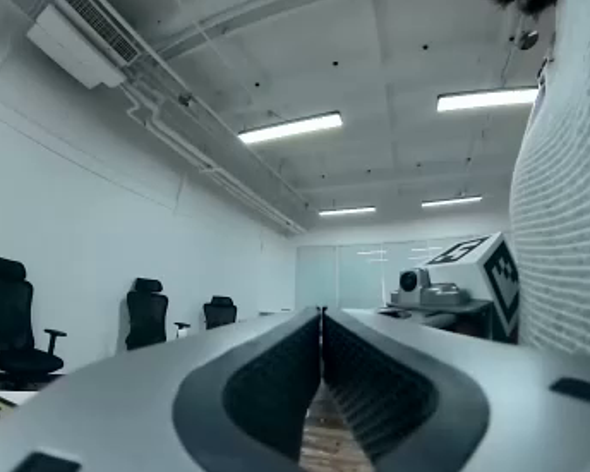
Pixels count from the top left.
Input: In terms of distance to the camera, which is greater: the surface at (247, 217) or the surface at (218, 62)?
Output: surface at (247, 217)
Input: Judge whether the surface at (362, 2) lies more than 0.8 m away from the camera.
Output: Yes.
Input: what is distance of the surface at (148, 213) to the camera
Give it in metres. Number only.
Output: 3.01
